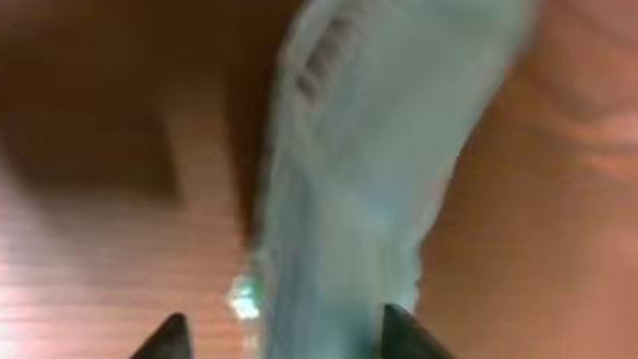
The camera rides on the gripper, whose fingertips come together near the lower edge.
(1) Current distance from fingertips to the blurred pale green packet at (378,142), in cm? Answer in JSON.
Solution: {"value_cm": 6.7}
